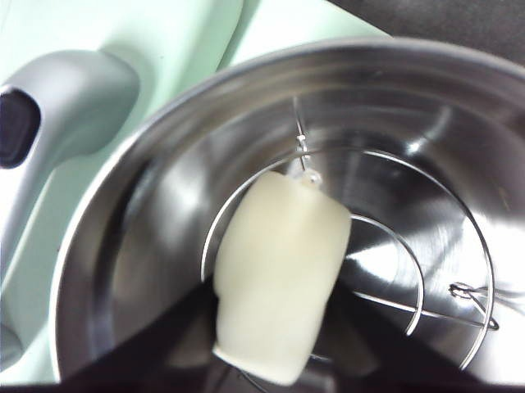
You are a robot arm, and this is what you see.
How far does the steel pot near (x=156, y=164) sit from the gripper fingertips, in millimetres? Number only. 55
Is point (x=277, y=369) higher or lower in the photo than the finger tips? lower
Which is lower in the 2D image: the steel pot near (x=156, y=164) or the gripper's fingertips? the gripper's fingertips
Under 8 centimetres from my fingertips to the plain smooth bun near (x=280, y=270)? yes
